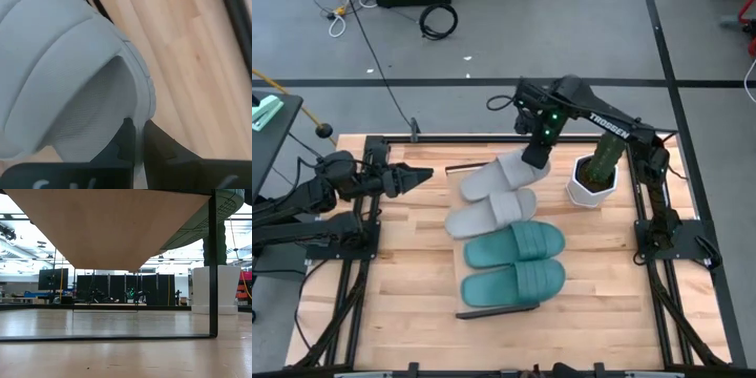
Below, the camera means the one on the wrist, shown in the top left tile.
### Depth of pixel (151, 131) from the viewer? A rough figure will do.
About 87 mm.

### What's the range from the camera to the wide strap @ (50, 68)? A rough figure will do.
About 110 mm.

### Depth to pixel (132, 132), please. A rough figure will do.
About 85 mm.

### Compared with pixel (246, 42), is pixel (75, 60) farther from the camera? Write 1 for yes and 0 for no.
0

### What's the depth of pixel (173, 114) in this frame? A rough figure will do.
About 319 mm.

### What's the depth of pixel (246, 74) in this frame? A rough figure will do.
About 295 mm.

### Tell me the distance from the camera to pixel (243, 35). A rough figure will do.
About 277 mm.

### In three-dimensional space, how far apart are the wide strap @ (50, 68) and pixel (132, 132)? A rough figure will do.
About 69 mm.

